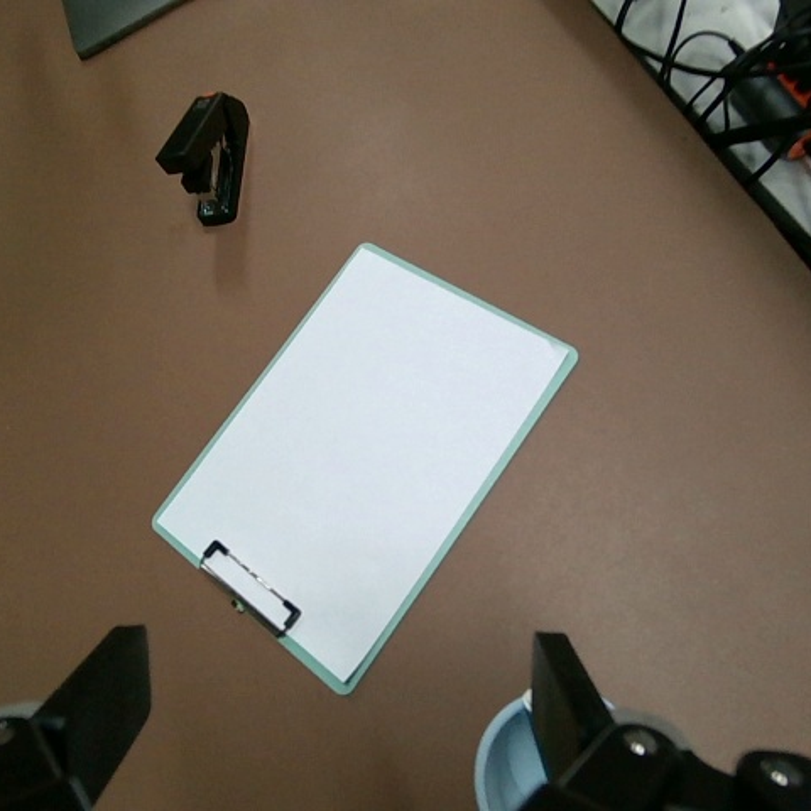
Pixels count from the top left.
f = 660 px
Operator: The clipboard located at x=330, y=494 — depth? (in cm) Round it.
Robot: Roughly 51 cm
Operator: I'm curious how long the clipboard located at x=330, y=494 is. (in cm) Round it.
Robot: Roughly 31 cm
